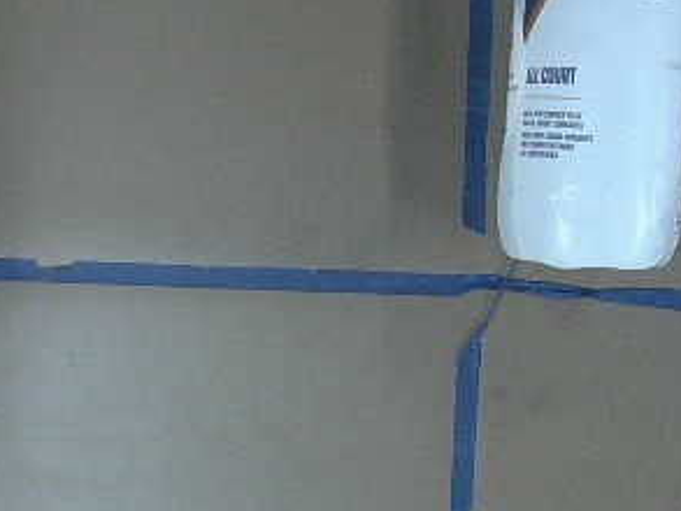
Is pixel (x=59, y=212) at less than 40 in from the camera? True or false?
True.
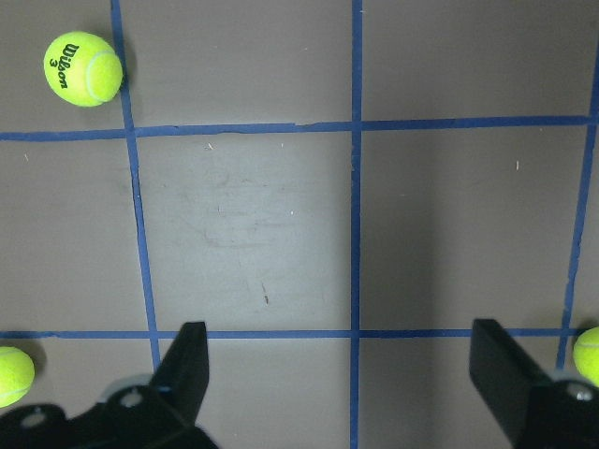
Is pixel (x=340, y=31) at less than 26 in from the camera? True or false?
True.
